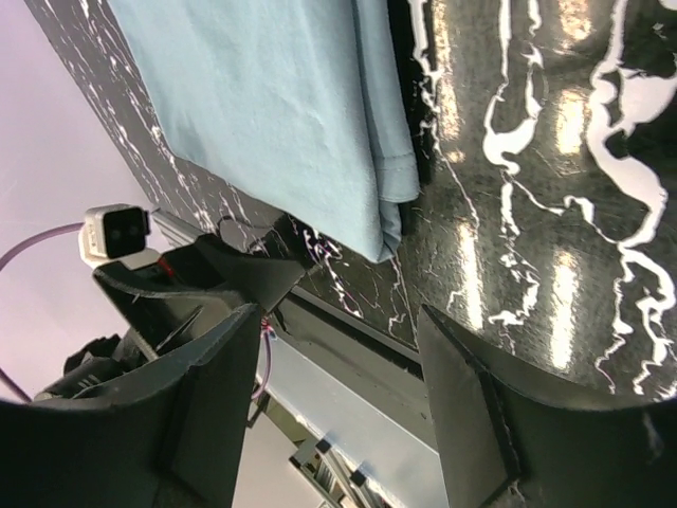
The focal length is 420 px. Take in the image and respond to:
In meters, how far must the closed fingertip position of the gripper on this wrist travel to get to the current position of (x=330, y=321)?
0.28

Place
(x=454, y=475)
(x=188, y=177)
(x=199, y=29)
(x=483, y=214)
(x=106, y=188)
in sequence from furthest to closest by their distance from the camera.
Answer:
(x=106, y=188) → (x=188, y=177) → (x=199, y=29) → (x=483, y=214) → (x=454, y=475)

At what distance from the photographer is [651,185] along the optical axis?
0.439 feet

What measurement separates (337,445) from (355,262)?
0.60m

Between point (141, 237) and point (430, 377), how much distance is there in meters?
0.33

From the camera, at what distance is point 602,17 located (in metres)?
0.12

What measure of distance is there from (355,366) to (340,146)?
1.009 feet

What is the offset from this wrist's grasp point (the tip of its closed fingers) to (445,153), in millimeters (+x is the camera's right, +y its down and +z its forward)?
(49, -67, 39)

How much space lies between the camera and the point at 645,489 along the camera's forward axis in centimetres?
4.4

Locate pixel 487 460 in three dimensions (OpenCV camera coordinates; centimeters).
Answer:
(2.8, 4.0, 8.1)

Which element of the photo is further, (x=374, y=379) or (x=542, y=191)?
(x=374, y=379)

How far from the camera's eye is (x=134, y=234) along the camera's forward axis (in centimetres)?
36.9

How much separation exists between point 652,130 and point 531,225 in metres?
0.06

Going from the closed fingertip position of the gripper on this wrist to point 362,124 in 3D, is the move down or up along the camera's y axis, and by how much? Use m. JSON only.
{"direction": "up", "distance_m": 0.078}

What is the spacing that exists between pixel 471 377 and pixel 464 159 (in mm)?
119

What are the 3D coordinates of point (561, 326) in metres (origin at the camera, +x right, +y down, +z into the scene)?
(0.106, 0.033, 0.200)

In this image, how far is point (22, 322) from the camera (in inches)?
27.39

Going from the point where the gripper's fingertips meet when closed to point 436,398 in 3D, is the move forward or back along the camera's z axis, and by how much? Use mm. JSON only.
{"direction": "back", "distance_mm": 26}

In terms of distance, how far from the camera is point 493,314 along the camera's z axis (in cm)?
23.2

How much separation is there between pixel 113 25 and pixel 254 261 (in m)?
0.25

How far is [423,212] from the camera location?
0.22m

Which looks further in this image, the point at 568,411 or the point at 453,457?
the point at 453,457

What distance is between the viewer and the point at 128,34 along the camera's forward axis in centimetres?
29.7

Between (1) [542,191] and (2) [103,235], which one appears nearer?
(1) [542,191]

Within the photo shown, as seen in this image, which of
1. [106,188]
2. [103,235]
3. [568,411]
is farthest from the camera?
[106,188]

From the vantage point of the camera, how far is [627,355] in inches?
7.12

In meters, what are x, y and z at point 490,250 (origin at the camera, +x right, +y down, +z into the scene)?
(0.073, -0.004, 0.204)
